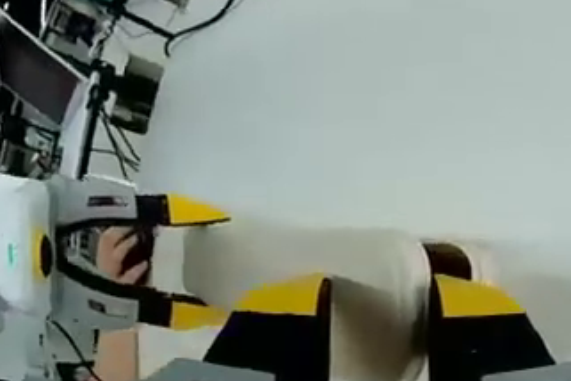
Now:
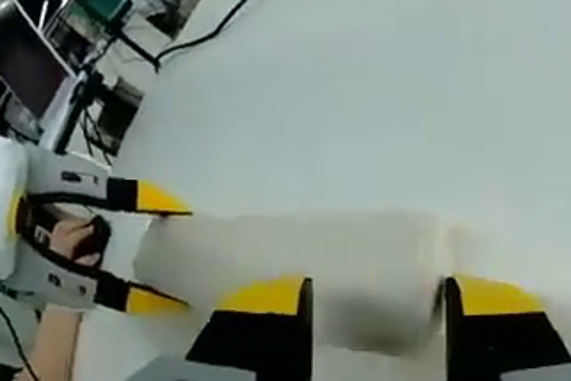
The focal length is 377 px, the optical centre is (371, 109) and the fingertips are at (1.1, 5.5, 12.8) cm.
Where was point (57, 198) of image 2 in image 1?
[87, 224]
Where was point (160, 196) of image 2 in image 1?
[193, 206]
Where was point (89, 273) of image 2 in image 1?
[130, 293]
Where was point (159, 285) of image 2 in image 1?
[204, 295]
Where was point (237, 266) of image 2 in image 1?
[272, 270]
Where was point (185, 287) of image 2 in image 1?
[229, 296]
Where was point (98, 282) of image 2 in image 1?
[140, 301]
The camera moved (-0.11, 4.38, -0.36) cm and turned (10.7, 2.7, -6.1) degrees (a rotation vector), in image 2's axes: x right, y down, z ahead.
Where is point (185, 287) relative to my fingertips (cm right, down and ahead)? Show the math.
Match in image 1: (229, 296)
Lens distortion: noticeable, but triangulation still works here
Without the rotation = (229, 296) rotated by (-10.7, -2.7, 6.1) degrees = (164, 379)
Parallax in y = 379 - 287 = 92 px
Pixels from centre = 379 - 109 = 270 px
Depth = (focal length × move down - pixels from centre × move ahead) / parallax = (377 × 4.38 - 270 × (-0.36)) / 92 = (1651.26 - (-97.2)) / 92 = 1748.46 / 92 = 19.0 cm
Right of the camera ≈ -11.3 cm
Down from the camera ≈ 10.8 cm
Offset = (right, down, depth) - fingertips = (-11.3, 10.8, 19.0) - (1.1, 5.5, 12.8) = (-12.4, 5.3, 6.2) cm
Between the fingers? no
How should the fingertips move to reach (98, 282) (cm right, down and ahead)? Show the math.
Match in image 1: (140, 301)
Lens distortion: noticeable, but triangulation still works here
Without the rotation = (140, 301) rotated by (-10.7, -2.7, 6.1) degrees = (58, 377)
Parallax in y = 377 - 282 = 95 px
Pixels from centre = 377 - 109 = 268 px
Depth = (focal length × move down - pixels from centre × move ahead) / parallax = (377 × 4.38 - 268 × (-0.36)) / 95 = (1651.26 - (-96.48)) / 95 = 1747.74 / 95 = 18.4 cm
Right of the camera ≈ -18.4 cm
Down from the camera ≈ 11.7 cm
Offset = (right, down, depth) - fingertips = (-18.4, 11.7, 18.4) - (1.1, 5.5, 12.8) = (-19.5, 6.2, 5.6) cm
Between the fingers? no
